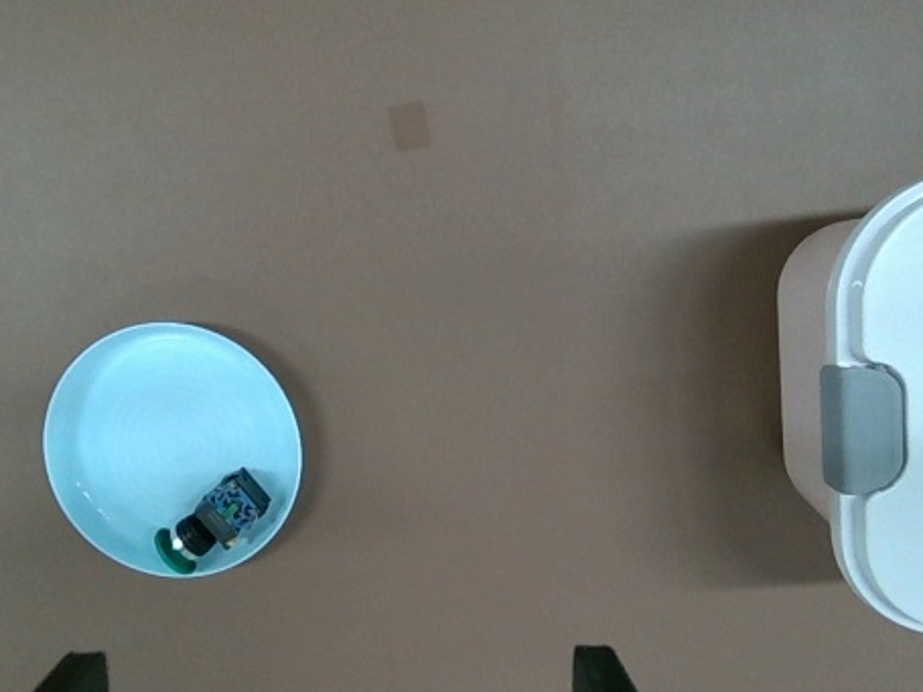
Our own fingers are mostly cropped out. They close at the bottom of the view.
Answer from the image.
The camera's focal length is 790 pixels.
Relative to the camera, the light blue plate at (167, 406) sits at a depth of 22.2 inches.
To grasp the light blue plate at (167, 406), the jaws have to slide left.
